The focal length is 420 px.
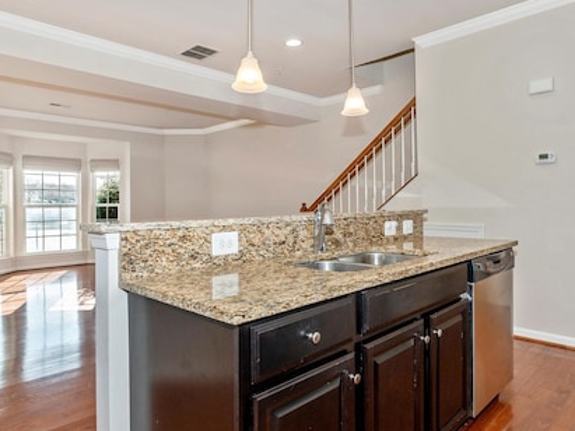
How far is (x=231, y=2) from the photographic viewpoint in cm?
345

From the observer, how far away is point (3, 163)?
709 centimetres

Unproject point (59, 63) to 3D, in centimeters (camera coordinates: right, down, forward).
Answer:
(-212, -141, 394)

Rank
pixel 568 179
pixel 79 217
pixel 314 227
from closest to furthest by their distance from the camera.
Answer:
1. pixel 314 227
2. pixel 568 179
3. pixel 79 217

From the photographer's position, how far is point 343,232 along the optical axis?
7.72 ft

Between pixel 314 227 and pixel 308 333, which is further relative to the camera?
pixel 314 227

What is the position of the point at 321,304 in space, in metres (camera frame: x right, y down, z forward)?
(0.11, 0.28, 1.30)

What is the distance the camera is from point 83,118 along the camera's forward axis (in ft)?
24.8

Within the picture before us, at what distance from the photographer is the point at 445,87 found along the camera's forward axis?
3998mm

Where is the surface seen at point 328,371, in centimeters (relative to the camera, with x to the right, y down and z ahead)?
(13, 48, 131)

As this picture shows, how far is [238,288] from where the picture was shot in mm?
1321

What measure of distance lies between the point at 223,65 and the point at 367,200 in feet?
7.84

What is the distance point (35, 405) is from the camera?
8.42ft

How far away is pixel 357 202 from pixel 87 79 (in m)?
3.42

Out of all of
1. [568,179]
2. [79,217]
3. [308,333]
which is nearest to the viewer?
[308,333]

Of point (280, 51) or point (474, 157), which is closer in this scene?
point (474, 157)

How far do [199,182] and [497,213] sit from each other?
256 inches

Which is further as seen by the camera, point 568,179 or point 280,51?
point 280,51

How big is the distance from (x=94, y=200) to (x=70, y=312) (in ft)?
13.9

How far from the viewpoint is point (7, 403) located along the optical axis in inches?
102

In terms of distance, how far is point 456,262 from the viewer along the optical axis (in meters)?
2.00

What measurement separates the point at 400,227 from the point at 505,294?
0.76 meters

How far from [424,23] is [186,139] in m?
6.09
